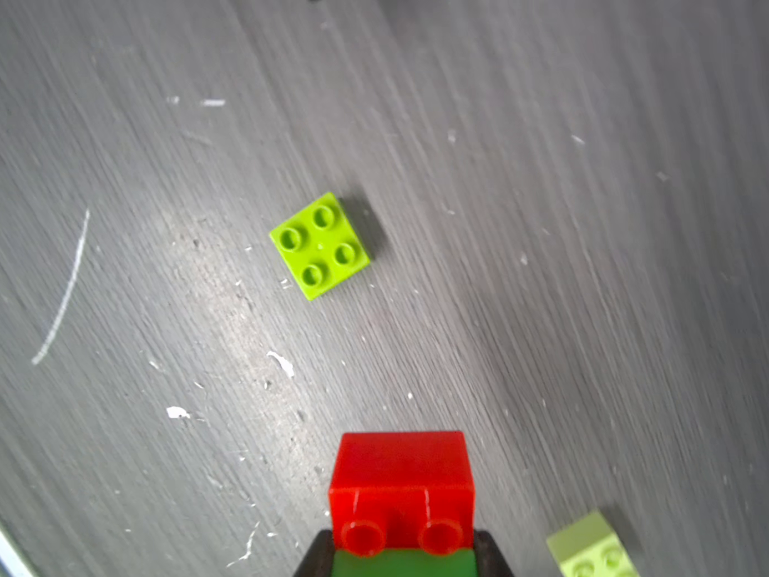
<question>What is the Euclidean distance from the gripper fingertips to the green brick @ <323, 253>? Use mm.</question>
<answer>110 millimeters.</answer>
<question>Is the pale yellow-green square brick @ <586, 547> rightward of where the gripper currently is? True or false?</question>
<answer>True.</answer>
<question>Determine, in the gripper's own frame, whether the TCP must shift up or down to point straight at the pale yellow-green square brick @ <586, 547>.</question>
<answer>Down.</answer>
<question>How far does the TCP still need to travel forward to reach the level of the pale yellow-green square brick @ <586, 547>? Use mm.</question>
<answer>62 millimeters.</answer>
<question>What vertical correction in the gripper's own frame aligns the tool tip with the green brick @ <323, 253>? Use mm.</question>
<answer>47 millimeters up.</answer>
